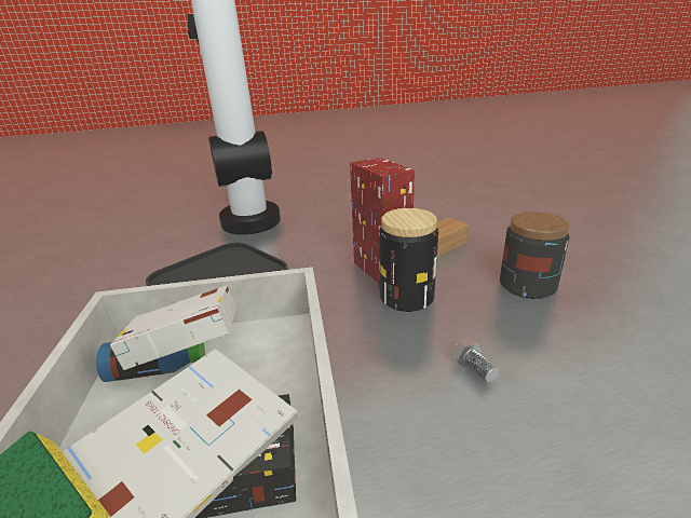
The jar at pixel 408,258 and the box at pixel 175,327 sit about 309 mm from each other.
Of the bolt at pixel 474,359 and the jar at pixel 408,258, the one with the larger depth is the jar.
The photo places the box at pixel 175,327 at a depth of 426 mm.
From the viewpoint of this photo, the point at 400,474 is 382 mm away.
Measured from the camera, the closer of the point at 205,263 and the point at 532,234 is the point at 532,234.
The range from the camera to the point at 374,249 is 671 mm.
